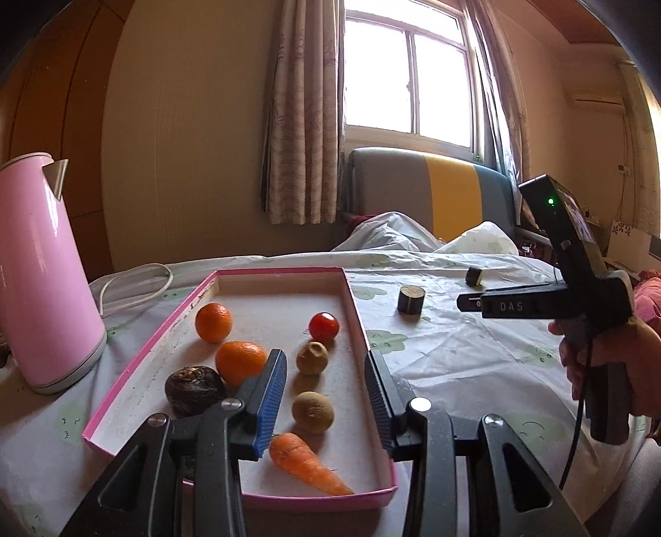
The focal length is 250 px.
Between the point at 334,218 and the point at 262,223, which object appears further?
the point at 262,223

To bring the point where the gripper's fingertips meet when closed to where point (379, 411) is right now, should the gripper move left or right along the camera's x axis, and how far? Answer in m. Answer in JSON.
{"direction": "right", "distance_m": 0.020}

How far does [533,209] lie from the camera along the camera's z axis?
0.12 m

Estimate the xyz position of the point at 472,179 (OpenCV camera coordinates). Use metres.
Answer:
(0.848, -0.632, 1.185)

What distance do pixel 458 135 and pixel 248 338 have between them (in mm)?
1912

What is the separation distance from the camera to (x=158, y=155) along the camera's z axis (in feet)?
3.36

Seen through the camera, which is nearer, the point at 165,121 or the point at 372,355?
the point at 372,355

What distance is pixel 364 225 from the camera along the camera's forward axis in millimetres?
868

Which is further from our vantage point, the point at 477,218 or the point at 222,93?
the point at 477,218

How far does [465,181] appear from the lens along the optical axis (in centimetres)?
117.5

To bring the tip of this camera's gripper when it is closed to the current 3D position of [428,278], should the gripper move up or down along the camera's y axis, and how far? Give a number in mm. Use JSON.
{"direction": "up", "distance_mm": 54}

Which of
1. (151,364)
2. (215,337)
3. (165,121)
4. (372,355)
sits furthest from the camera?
(165,121)

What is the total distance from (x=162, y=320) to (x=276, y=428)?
0.21m

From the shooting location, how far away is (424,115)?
1.29m

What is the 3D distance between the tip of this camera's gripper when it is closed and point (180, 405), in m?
0.11

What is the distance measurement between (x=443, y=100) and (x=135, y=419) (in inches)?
80.65

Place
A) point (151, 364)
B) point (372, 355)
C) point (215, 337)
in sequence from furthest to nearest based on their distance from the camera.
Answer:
1. point (215, 337)
2. point (151, 364)
3. point (372, 355)

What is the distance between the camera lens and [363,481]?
0.11 meters

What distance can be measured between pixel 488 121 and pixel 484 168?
0.50m

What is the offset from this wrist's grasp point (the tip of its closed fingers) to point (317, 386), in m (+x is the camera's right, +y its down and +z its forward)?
(-0.006, 0.042, 0.058)

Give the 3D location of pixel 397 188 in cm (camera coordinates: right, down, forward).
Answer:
(34.3, -47.9, 110.9)

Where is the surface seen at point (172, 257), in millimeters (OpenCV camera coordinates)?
(-867, -176, 1249)

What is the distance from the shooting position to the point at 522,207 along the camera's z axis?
125.1 centimetres

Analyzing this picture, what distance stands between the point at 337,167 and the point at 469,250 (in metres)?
0.76

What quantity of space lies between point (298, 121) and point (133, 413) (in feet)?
3.72

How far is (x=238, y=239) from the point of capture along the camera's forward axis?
1.27 m

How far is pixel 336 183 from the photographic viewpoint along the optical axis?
1087 mm
